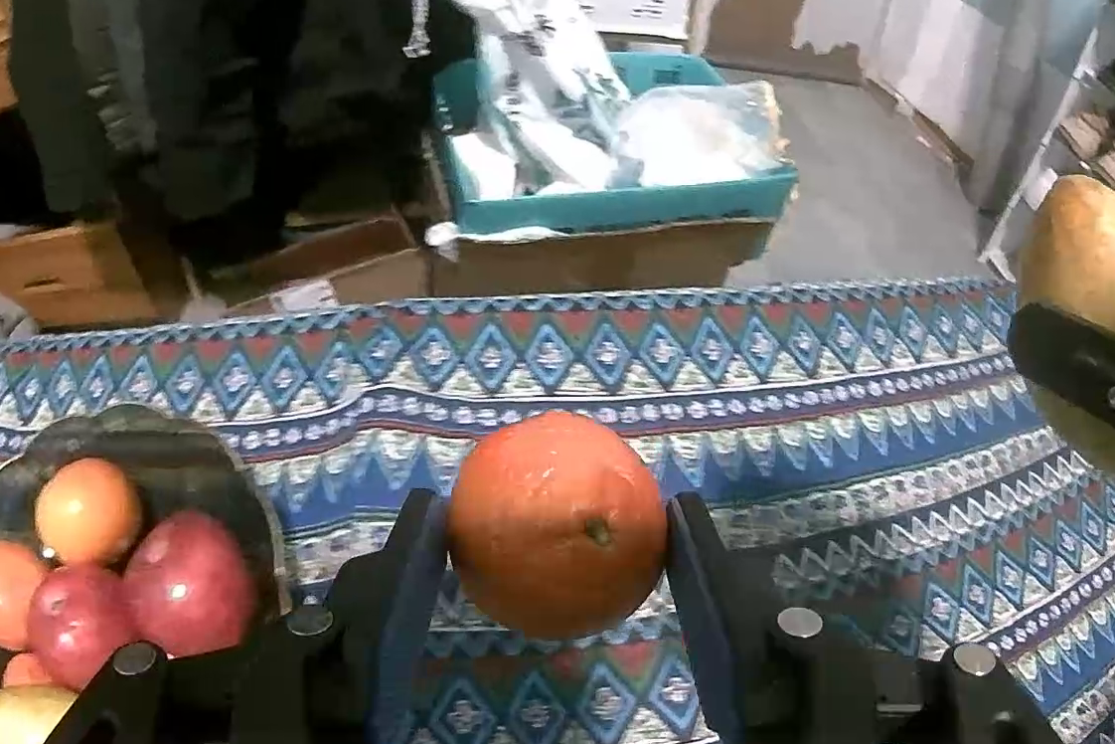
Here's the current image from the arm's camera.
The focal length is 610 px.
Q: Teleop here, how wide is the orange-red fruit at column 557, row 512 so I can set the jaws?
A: Probably around 41 millimeters.
